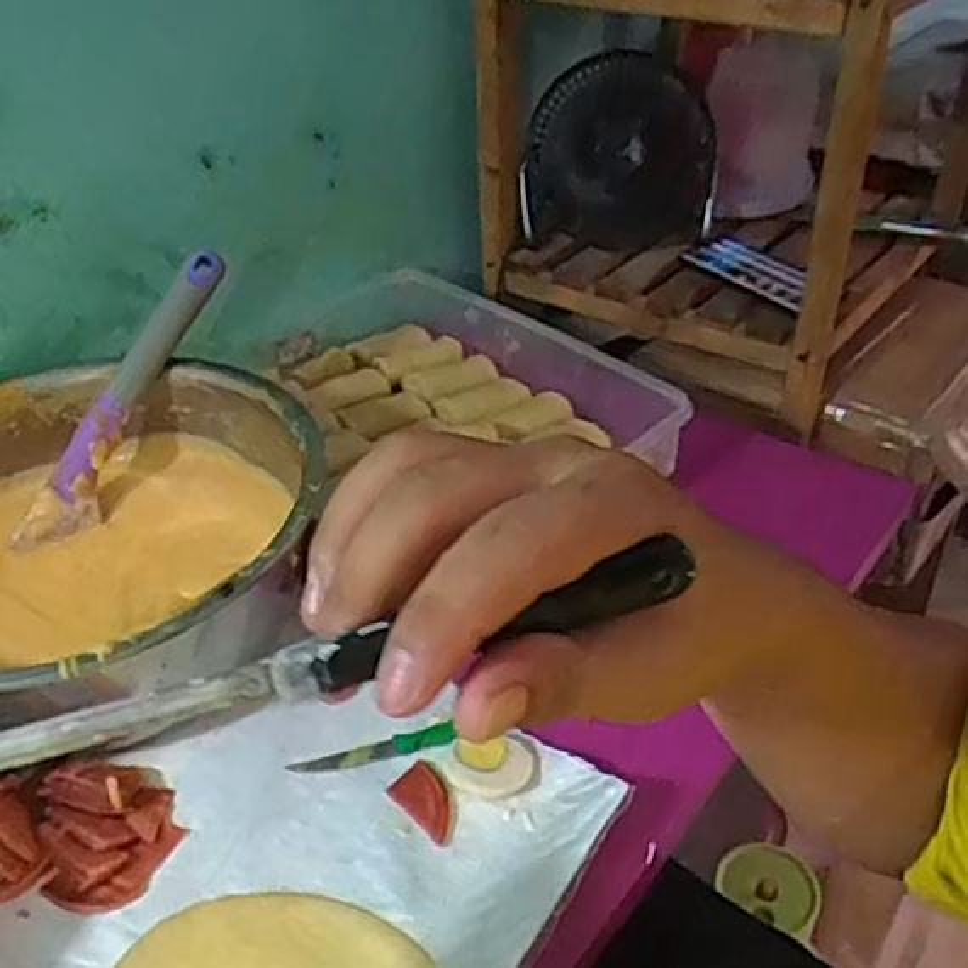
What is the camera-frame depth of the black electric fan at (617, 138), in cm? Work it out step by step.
Edges: (617, 49), (617, 251)
Physical span parallel to the image plane ≈ 20.1 cm
Apparent span = 251 − 49 = 202 px
Focal length ≈ 990 px
Depth = focal length × physical span ÷ apparent span = 990 × 20.1 ÷ 202 = 98.5 cm
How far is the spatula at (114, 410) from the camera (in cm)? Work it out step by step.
Edges: (218, 253), (42, 543)
Physical span parallel to the image plane ≈ 24.0 cm
Apparent span = √((218 − 42)² + (543 − 253)²) = 339 px
Depth = focal length × physical span ÷ apparent span = 990 × 24.0 ÷ 339 = 70.1 cm
